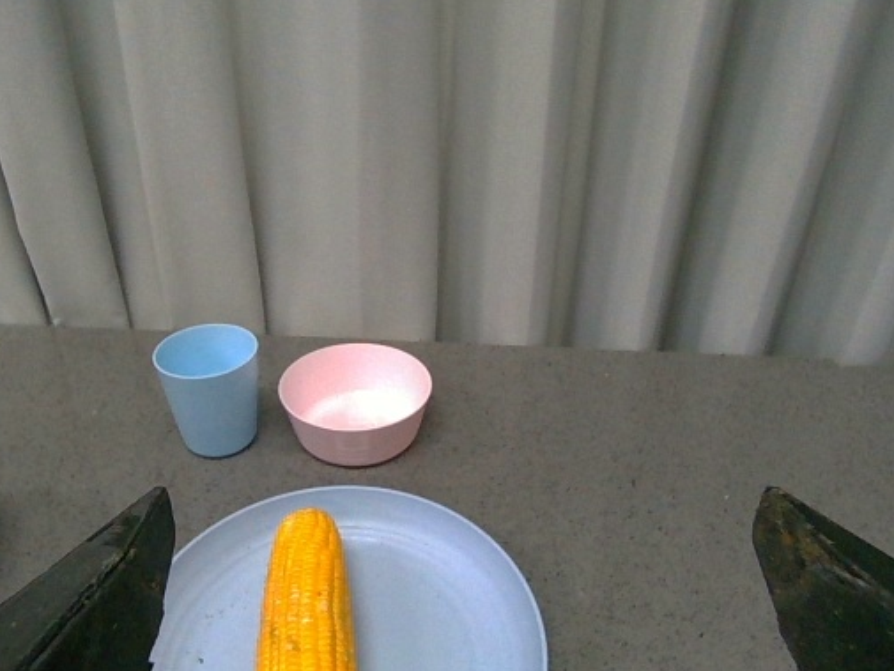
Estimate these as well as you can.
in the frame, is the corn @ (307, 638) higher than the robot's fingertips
no
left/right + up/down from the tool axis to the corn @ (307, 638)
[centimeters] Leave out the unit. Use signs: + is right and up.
-5.0, -22.8
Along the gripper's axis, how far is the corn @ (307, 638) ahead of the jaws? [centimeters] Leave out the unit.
15.2
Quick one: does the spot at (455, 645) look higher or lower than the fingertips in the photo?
lower
